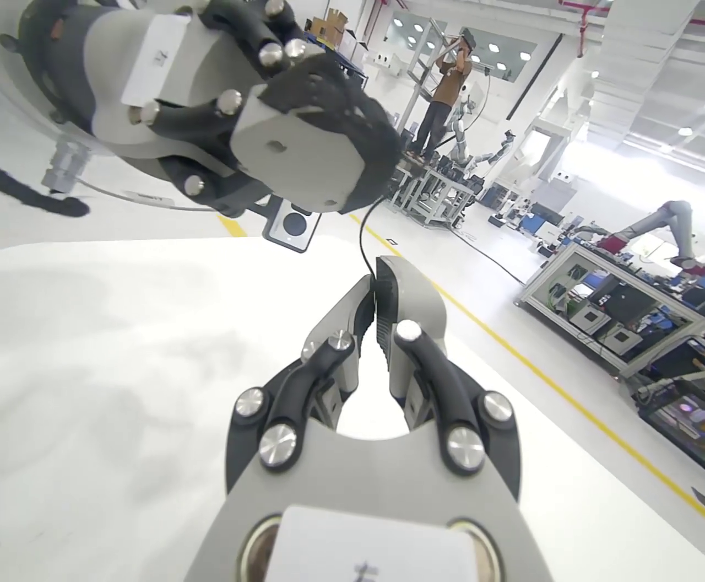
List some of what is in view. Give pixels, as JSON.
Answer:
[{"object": "thin black tie", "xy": [361, 244]}]

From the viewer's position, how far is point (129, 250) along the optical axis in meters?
0.370

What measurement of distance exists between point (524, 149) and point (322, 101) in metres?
7.050

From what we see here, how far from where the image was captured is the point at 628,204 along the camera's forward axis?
16.388ft

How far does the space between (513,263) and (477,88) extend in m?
2.923

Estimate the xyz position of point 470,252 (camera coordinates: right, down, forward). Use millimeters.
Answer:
(1600, -329, 4050)

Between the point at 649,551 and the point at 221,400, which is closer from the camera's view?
the point at 221,400

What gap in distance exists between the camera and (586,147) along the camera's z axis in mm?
5484

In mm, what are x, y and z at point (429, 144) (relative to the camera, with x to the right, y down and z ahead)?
(925, -2117, 4070)

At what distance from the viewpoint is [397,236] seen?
3.129m

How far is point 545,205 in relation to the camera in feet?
19.064

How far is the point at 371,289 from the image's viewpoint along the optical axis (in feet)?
0.379

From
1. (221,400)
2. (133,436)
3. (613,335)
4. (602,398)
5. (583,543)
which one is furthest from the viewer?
(613,335)

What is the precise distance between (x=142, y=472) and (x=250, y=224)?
73.95 inches

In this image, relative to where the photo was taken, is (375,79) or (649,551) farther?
(375,79)

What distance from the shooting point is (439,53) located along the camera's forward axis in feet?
12.271

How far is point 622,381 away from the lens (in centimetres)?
245.0

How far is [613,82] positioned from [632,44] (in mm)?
944
